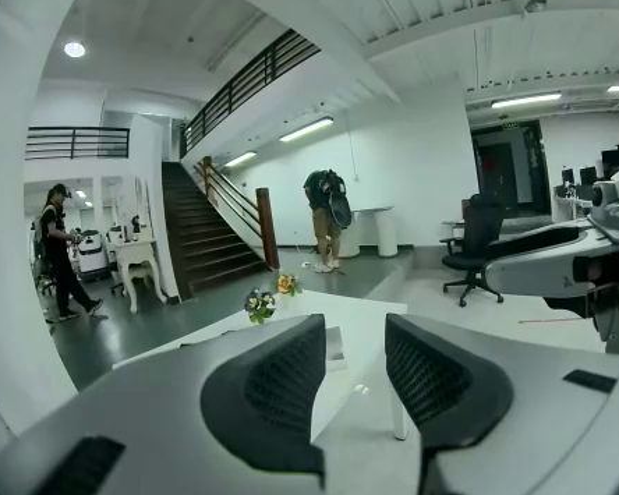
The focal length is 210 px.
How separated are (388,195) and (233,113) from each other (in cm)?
310.5

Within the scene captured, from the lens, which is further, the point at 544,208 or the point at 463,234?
the point at 544,208

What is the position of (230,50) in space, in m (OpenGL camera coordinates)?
(-1.771, 3.728, -3.054)

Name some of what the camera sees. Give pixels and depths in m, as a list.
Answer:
- table (335,384): 0.439 m
- case (335,346): 0.549 m

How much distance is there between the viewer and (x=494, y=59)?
4.494 ft

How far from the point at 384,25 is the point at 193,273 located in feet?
12.010

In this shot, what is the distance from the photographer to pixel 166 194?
228.0cm

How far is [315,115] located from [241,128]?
135.1cm

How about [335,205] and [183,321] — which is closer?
[183,321]

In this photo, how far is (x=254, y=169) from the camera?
4782 millimetres

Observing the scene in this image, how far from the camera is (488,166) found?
3.570 meters

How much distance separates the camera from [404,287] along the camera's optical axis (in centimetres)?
247.0

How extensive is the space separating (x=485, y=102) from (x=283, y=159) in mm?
4109

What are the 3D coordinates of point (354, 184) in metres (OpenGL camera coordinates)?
(0.736, 1.035, -3.311)

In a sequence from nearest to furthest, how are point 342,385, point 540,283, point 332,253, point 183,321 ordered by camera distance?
point 540,283 < point 342,385 < point 183,321 < point 332,253

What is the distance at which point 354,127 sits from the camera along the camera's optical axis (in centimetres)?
308.2

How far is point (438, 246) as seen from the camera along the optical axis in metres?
2.693

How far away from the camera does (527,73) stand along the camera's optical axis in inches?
55.05
